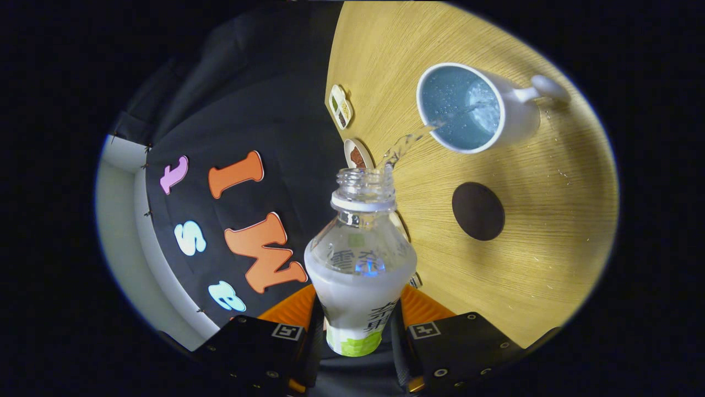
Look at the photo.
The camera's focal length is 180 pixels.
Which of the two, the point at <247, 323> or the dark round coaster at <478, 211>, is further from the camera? the dark round coaster at <478, 211>
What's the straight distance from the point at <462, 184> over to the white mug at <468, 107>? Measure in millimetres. around 147 mm
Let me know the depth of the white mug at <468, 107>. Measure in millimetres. around 142 mm
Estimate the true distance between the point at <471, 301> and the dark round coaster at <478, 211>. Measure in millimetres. around 307 mm
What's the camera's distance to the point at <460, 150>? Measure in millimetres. around 125 mm
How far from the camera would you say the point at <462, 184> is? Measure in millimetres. around 252 mm
